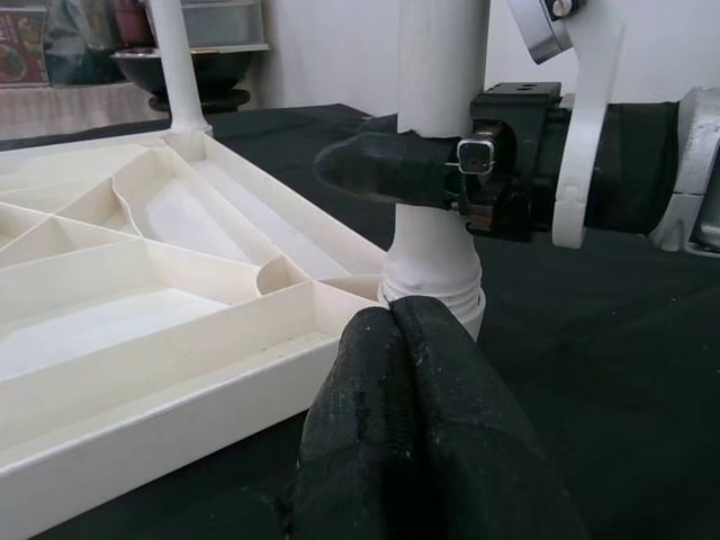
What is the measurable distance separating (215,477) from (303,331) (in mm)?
78

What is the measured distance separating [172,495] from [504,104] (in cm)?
20.2

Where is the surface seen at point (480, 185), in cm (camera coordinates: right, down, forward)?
(4.4, -3.2, 17.6)

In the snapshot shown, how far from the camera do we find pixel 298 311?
240mm

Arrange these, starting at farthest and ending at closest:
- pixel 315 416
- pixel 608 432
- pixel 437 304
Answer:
pixel 608 432
pixel 437 304
pixel 315 416

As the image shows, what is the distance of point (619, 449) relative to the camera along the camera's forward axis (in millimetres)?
213

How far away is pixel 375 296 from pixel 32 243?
229mm

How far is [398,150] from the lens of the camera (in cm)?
18.1

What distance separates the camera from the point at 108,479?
174 millimetres

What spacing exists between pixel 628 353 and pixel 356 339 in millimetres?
252

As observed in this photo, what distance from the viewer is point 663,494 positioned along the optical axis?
196 millimetres

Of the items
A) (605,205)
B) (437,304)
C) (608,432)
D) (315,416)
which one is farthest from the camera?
(608,432)

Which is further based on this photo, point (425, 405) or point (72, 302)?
point (72, 302)

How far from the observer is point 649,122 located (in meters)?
0.157

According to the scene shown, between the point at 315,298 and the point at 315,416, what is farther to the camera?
the point at 315,298

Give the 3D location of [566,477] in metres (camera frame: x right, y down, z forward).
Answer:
(0.088, 0.091, 0.201)

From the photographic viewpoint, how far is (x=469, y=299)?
0.765ft

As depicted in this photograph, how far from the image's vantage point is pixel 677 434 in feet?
0.723

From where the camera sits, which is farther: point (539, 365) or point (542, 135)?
point (539, 365)

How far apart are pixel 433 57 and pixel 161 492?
0.671 ft

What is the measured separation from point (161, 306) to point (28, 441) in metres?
0.104

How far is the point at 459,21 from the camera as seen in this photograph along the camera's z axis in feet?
0.560

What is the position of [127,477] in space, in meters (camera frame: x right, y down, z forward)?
(-0.092, 0.081, 0.179)
